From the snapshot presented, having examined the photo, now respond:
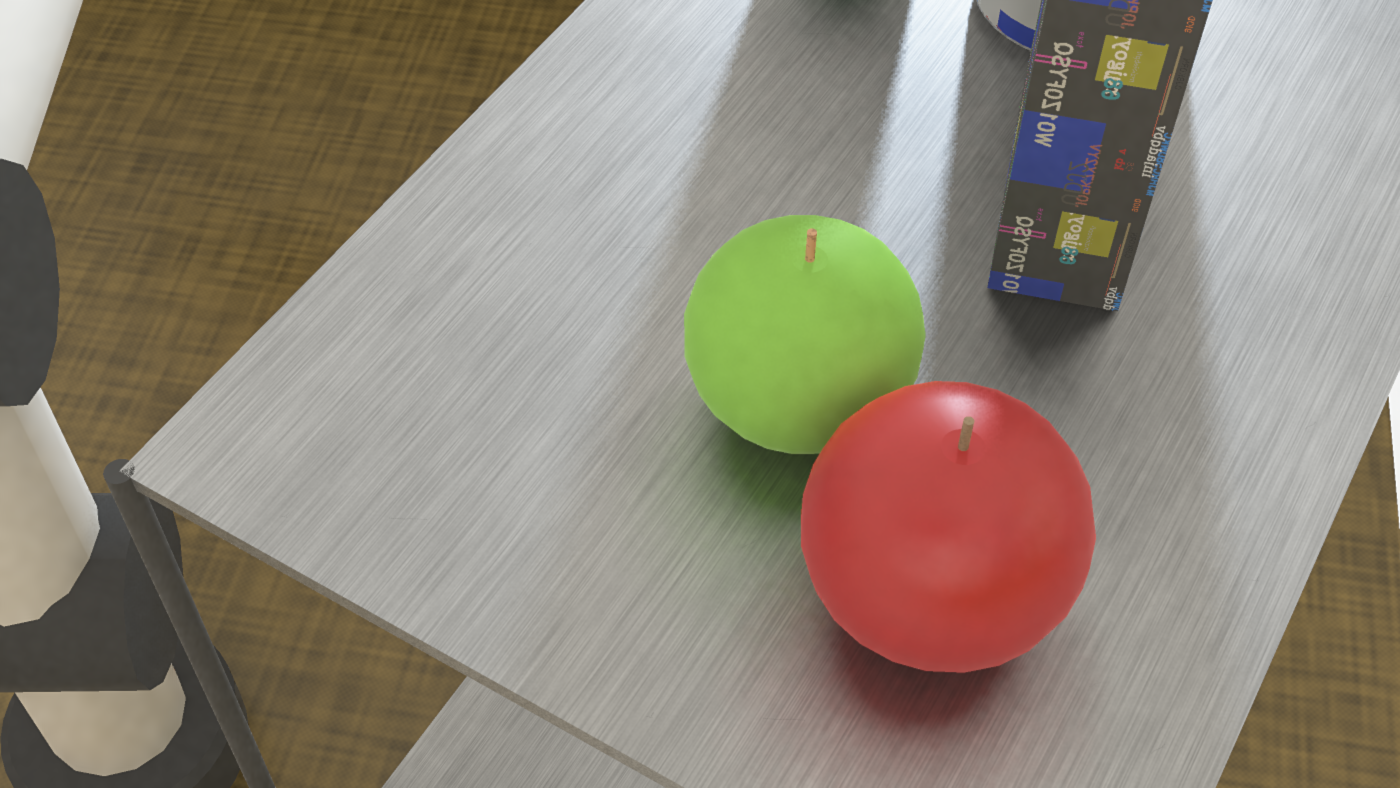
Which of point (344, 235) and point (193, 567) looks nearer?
point (193, 567)

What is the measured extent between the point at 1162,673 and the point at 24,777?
0.49 m

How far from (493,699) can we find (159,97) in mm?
459

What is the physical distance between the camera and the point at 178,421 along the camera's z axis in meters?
0.48

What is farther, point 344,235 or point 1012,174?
point 344,235

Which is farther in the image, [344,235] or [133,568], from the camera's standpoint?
[344,235]

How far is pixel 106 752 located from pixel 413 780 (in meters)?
0.13

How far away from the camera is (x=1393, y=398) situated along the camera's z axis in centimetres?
177.5

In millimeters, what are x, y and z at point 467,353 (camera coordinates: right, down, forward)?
(-68, -12, 501)

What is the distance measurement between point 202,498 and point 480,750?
0.31 metres

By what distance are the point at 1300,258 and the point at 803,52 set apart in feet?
0.58

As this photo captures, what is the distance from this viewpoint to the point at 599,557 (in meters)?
0.46

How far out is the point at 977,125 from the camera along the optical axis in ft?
1.84

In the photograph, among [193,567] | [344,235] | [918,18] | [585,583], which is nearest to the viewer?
[585,583]

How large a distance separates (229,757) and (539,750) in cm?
13.2

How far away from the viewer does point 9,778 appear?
709 millimetres

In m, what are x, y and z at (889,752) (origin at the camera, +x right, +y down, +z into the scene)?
(0.047, 0.089, 0.423)

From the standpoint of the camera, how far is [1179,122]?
0.56 m

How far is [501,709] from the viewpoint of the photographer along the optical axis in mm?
758

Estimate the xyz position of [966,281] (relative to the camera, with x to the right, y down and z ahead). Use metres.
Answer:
(0.081, -0.034, 0.519)

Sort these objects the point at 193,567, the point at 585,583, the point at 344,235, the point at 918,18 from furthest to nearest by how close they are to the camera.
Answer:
the point at 344,235, the point at 193,567, the point at 918,18, the point at 585,583

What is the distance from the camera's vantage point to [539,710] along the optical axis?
432mm

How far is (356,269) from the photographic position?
0.52 metres
